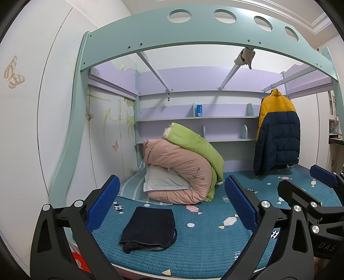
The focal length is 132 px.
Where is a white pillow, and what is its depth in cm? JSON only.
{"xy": [163, 180], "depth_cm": 86.3}
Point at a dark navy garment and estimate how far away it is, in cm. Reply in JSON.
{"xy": [149, 229], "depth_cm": 52.3}
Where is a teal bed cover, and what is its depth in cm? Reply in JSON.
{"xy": [206, 250], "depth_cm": 41.4}
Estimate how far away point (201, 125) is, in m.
1.297
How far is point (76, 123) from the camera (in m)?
0.553
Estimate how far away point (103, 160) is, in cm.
83.4
